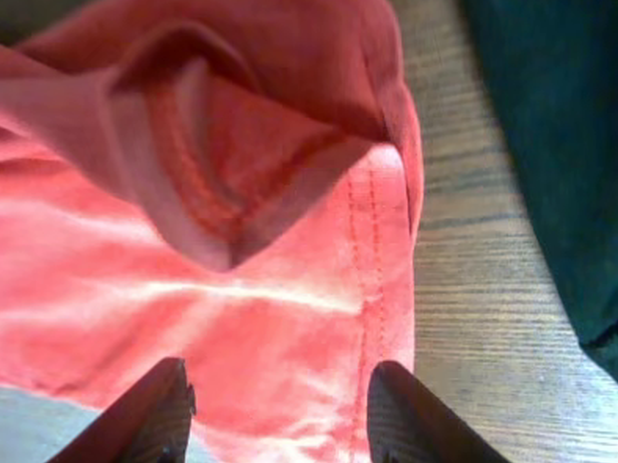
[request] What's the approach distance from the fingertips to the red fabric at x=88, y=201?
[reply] 8.2 centimeters.
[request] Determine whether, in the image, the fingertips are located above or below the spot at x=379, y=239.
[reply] Below.
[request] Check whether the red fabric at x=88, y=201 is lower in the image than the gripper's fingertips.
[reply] No.
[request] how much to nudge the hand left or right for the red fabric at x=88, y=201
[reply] Left 6.4 centimeters.
